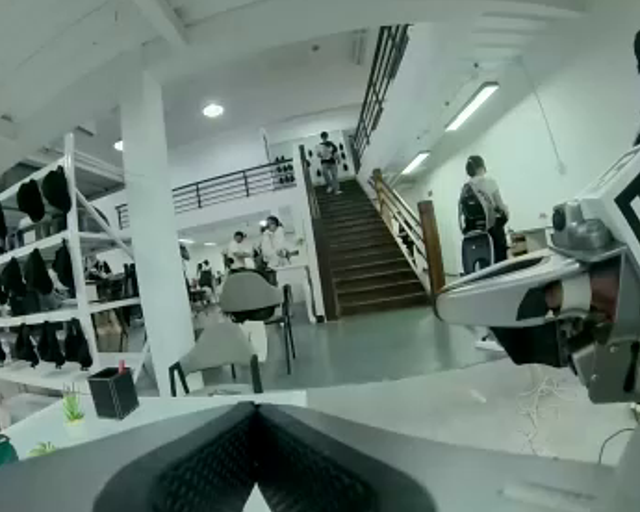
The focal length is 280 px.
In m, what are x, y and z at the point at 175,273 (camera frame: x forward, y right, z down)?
(1.624, -0.920, 0.109)

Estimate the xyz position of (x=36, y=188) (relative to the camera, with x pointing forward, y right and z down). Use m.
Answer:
(1.018, -1.514, -0.411)

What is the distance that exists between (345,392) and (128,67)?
8.780 ft

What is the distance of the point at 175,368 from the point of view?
1327 millimetres

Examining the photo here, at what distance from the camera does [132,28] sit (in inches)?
52.66

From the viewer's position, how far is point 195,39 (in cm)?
152.8

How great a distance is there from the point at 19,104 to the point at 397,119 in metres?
4.305

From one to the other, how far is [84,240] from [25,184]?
0.478 m

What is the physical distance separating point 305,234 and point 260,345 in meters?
1.868

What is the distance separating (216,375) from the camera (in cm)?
191.8

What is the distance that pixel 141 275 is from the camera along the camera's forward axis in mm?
1494

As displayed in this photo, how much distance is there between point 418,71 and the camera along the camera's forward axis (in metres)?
2.620

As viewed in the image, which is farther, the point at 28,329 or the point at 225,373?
the point at 225,373

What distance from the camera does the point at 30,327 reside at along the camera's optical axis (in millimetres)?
1047

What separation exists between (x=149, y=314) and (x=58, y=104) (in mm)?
2053

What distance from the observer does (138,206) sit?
1506mm

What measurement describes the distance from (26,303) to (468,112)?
4791 millimetres

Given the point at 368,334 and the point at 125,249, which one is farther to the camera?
the point at 368,334

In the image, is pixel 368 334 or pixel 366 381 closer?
pixel 366 381

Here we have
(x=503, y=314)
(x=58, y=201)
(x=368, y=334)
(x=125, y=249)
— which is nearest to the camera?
(x=503, y=314)

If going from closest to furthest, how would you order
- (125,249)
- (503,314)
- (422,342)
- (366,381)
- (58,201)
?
(503,314), (58,201), (125,249), (366,381), (422,342)

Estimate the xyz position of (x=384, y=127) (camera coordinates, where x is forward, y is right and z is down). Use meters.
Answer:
(4.292, 1.065, -2.003)

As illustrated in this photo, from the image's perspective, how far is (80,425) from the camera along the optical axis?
16.88 inches
